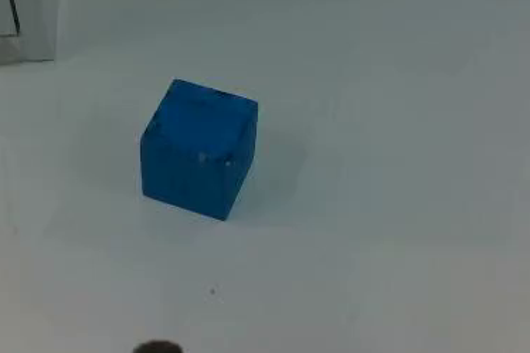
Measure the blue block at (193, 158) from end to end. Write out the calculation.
Physical size ≈ 6.7 cm
Endpoints: (179, 206), (215, 90)
Size in the image = √((215 − 179)² + (206 − 90)²) = 121 px
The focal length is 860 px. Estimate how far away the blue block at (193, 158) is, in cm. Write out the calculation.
Distance from the camera = focal length × physical size / size in the image = 860 × 6.7 / 121 = 47.6 cm
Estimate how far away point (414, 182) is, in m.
0.50
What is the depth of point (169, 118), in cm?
45.7
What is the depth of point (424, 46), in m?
0.57
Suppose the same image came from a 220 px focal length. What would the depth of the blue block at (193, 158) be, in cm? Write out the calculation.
Distance from the camera = focal length × physical size / size in the image = 220 × 6.7 / 121 = 12.2 cm
